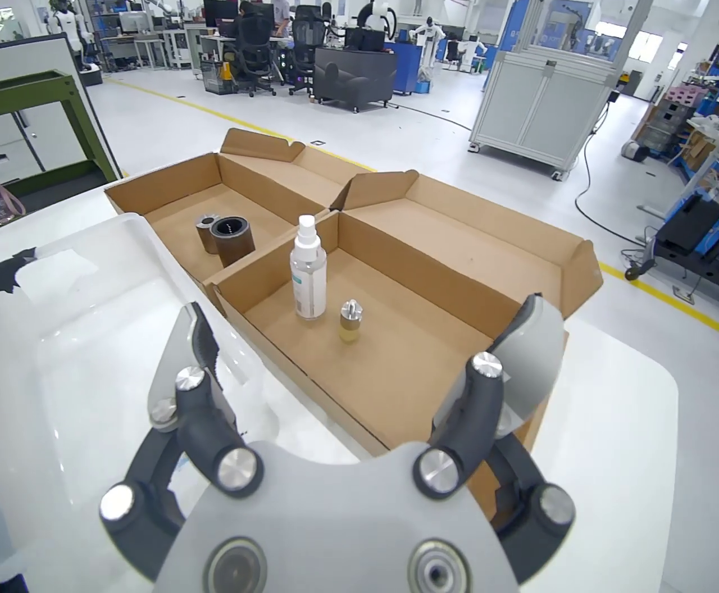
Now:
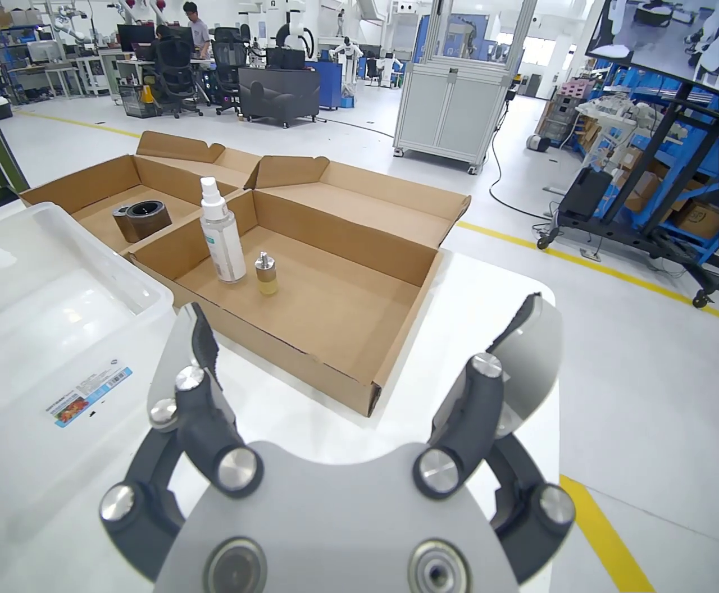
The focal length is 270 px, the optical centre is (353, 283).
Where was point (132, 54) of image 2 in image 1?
[215, 29]
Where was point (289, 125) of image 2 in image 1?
[359, 110]
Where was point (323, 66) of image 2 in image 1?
[402, 48]
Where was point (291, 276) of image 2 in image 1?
[374, 320]
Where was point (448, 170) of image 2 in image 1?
[529, 173]
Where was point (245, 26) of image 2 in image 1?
[327, 4]
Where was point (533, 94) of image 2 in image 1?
[631, 93]
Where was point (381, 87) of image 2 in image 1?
[459, 72]
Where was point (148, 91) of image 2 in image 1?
[227, 68]
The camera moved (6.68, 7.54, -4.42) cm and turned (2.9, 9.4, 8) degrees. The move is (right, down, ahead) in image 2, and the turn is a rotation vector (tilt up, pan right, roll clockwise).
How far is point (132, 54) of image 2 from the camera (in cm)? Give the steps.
Same point in image 1: (215, 29)
Lens distortion: too large to triangulate
Estimated depth ≈ 315.4 cm
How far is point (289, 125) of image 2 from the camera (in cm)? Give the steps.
Same point in image 1: (359, 110)
Lens distortion: small
With the camera's turn undone = (359, 110) rotated by (-2.9, -9.4, -8) degrees = (292, 130)
Parallax in y = 130 − 125 = 5 px, too small to triangulate
Estimated depth ≈ 335.0 cm
